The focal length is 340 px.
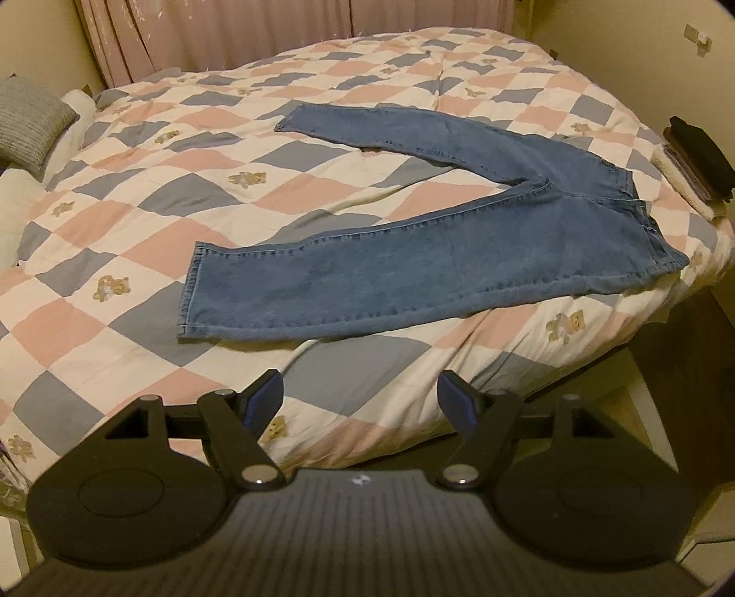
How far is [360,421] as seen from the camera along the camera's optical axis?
1.318 ft

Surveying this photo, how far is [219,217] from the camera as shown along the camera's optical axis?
568 millimetres

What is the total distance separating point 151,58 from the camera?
1.29m

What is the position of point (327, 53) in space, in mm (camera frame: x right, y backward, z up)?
(-131, -1085, 920)

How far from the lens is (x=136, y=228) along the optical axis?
20.69 inches

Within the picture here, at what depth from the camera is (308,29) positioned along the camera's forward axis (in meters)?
1.48

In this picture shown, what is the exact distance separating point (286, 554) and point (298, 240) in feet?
1.76

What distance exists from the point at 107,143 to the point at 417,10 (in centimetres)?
183.3

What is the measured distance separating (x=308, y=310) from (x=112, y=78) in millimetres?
1954

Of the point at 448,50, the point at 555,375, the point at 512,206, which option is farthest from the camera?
the point at 448,50

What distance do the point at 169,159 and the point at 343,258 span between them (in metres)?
0.49

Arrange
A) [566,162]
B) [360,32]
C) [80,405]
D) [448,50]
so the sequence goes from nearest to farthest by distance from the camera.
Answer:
[80,405]
[566,162]
[448,50]
[360,32]

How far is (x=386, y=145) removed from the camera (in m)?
0.72

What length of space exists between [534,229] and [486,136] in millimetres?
316

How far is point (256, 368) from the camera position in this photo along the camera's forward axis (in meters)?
0.44

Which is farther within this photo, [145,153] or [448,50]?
[448,50]

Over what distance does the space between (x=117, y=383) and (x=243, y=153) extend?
22.03 inches

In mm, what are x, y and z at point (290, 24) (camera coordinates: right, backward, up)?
(-391, -1429, 1474)

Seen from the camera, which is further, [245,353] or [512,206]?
[512,206]

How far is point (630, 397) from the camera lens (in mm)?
868

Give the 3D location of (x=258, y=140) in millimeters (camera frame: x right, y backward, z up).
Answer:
(-248, -749, 370)

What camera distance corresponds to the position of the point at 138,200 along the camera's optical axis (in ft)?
1.85

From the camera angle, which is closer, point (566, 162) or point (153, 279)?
point (153, 279)
